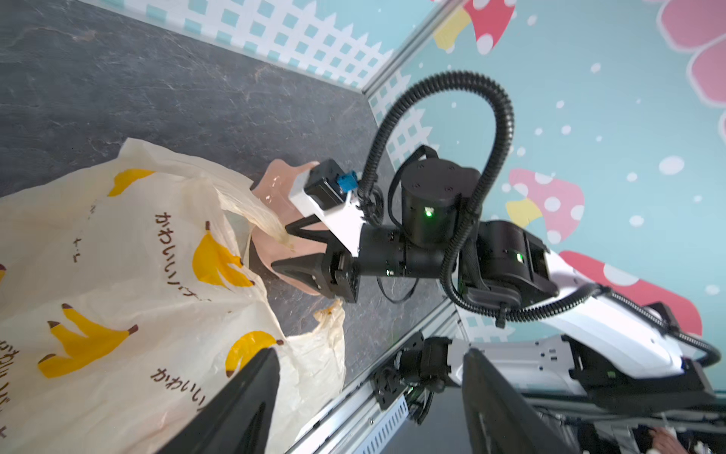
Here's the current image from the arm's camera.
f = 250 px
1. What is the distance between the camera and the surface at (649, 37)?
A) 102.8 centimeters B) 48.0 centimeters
B)
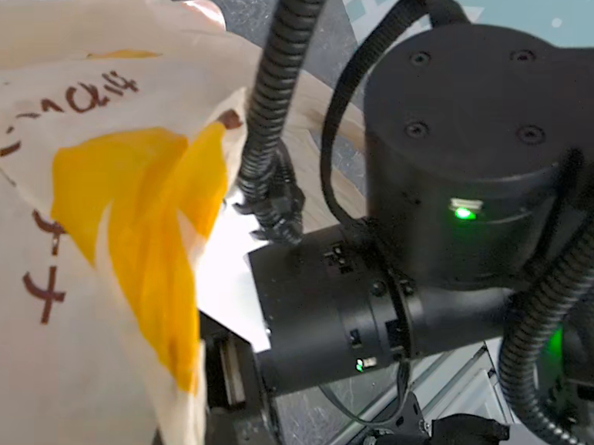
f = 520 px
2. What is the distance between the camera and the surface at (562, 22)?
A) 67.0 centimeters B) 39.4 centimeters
A)
